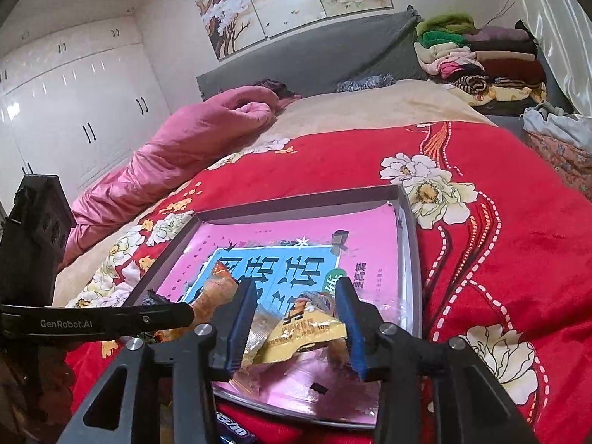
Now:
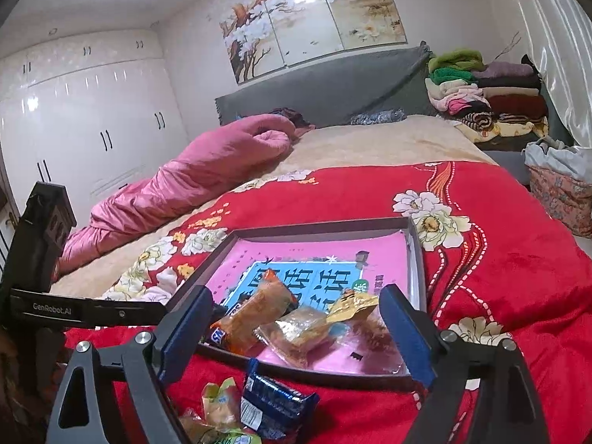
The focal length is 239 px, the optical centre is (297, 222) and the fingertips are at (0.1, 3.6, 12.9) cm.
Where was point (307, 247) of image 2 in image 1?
[276, 228]
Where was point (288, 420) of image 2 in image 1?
out of view
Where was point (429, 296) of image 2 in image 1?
[427, 295]
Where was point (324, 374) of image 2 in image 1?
[278, 408]
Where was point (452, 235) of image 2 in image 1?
[455, 207]
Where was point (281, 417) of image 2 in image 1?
out of view
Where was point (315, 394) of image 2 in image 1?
[259, 441]
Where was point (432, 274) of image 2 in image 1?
[431, 261]
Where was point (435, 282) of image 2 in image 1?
[435, 274]
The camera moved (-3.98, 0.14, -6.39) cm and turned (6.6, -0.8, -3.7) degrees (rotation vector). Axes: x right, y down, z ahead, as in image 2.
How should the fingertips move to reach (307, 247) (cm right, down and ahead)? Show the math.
Match in image 1: (276, 228)
Lens distortion: small
With the camera's turn undone = (276, 228) rotated by (-6.6, 0.8, 3.7) degrees = (278, 254)
Parallax in x = 278 - 307 = -29 px
Pixels from centre = 278 - 297 = -19 px
Depth = (focal length × move right - pixels from centre × move ahead) / parallax = (239 × (-3.98) - (-19) × (-6.39)) / (-29) = (-951.22 - 121.41) / (-29) = -1072.63 / (-29) = 37.0 cm
Right of the camera = (x - centre x) × depth / focal length = (307 - 297) × 37.0 / 239 = 1.5 cm
Down from the camera = (y - centre y) × depth / focal length = (247 - 222) × 37.0 / 239 = 3.9 cm
From the fingertips = (right, down, depth) - fingertips = (1.5, 3.9, 37.0) - (0.1, 3.6, 12.9) = (1.4, 0.3, 24.1) cm
Between the fingers? no
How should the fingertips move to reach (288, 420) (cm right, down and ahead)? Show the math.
Match in image 1: out of view, so can't triangulate
Depth ≈ 12.4 cm
Right of the camera ≈ -0.6 cm
Down from the camera ≈ 13.8 cm
From the fingertips = (right, down, depth) - fingertips = (-0.6, 13.8, 12.4) - (0.1, 3.6, 12.9) = (-0.7, 10.2, -0.5) cm
Between the fingers? no
